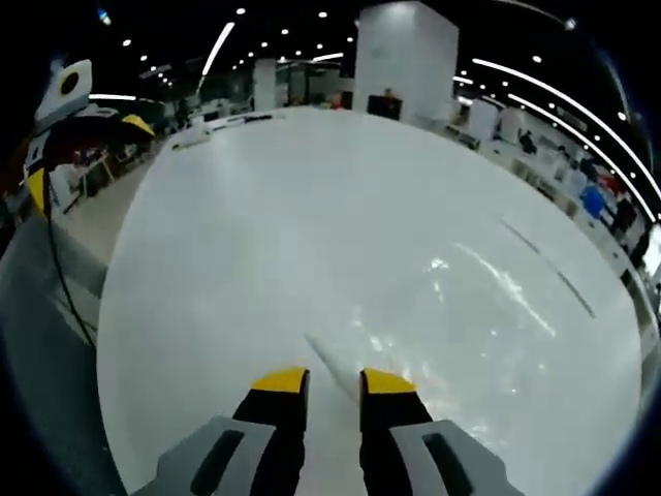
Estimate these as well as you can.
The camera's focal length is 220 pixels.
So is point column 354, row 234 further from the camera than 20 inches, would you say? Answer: No.
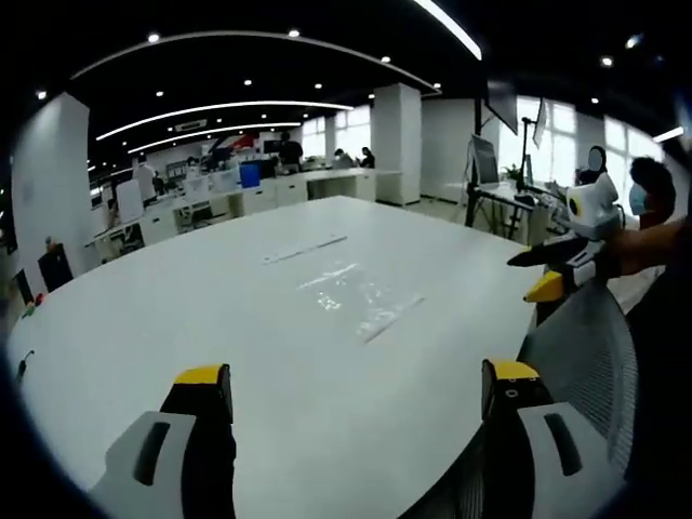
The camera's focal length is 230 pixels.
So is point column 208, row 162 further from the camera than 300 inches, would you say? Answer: No.
